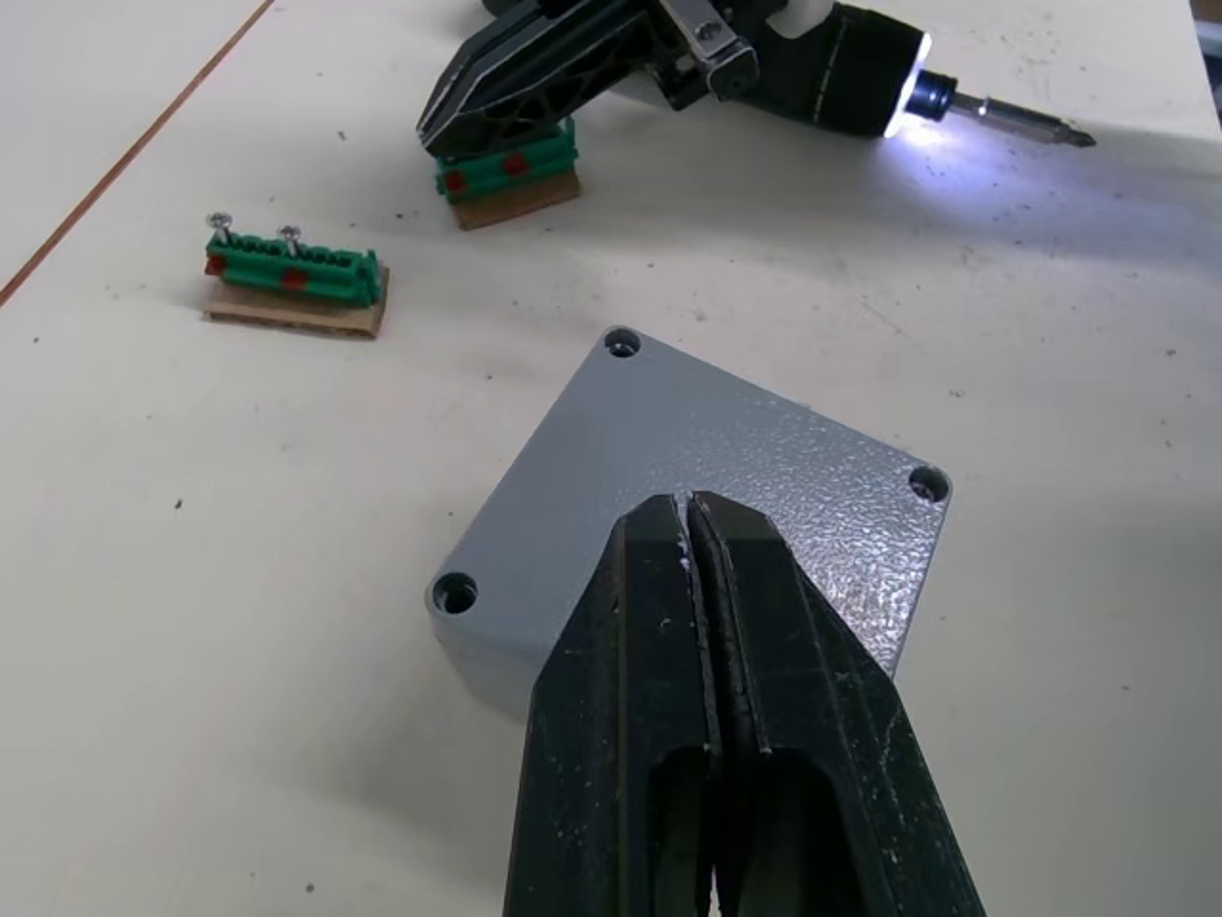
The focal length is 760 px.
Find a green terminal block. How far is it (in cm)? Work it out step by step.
Pixel: (464, 180)
Edge pixels: (437, 187), (573, 143)
Span in pixels = √((573 − 437)² + (187 − 143)²) = 143 px
Actual span ≈ 4.7 cm
Depth = focal length × actual span ÷ span in pixels = 760 × 4.7 ÷ 143 = 25.0 cm
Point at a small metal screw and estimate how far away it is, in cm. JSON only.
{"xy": [218, 220], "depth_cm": 21.4}
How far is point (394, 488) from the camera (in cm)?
20.1
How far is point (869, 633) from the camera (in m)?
0.127
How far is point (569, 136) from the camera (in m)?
0.246
